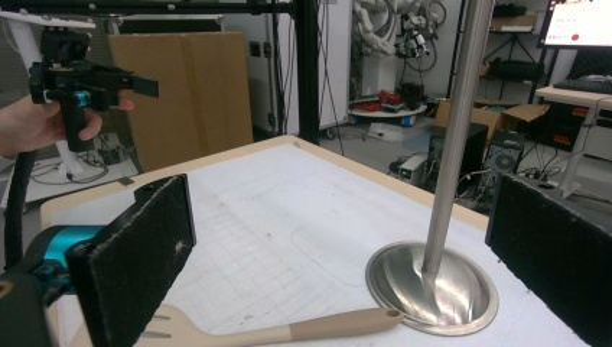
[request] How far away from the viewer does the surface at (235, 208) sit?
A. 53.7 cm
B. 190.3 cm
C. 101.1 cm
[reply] A.
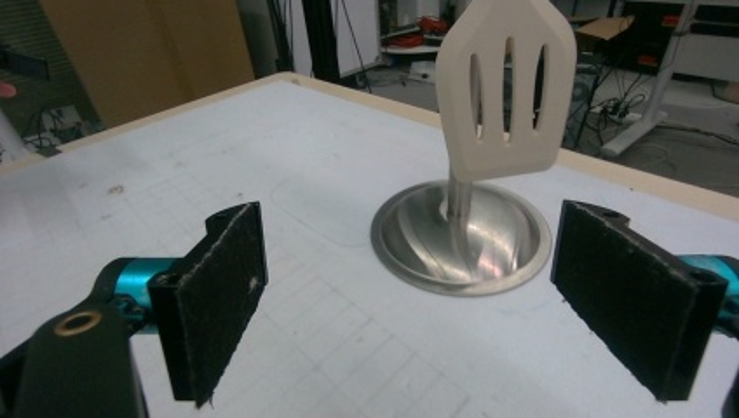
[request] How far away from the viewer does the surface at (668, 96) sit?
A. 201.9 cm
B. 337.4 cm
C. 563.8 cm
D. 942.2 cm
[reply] A.
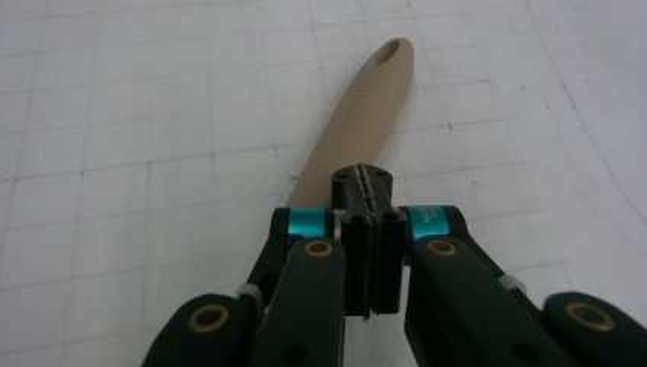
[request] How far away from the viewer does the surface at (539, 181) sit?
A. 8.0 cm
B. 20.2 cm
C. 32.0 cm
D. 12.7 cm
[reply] D.
